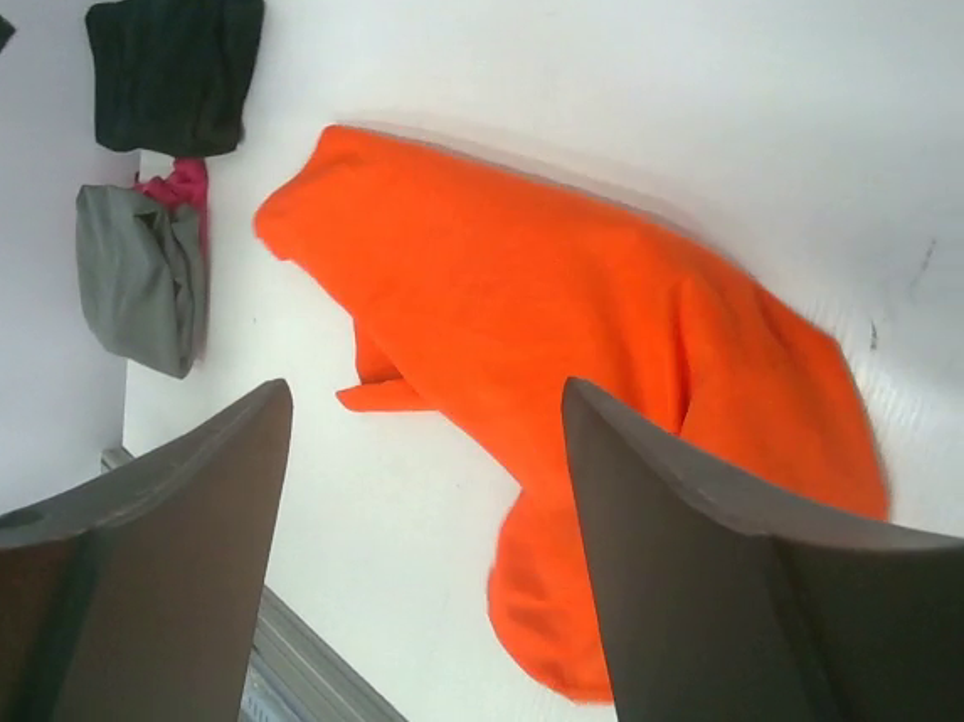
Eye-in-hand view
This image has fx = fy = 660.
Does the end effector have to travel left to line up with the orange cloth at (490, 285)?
No.
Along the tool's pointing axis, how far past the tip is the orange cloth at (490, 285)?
Roughly 21.9 cm.
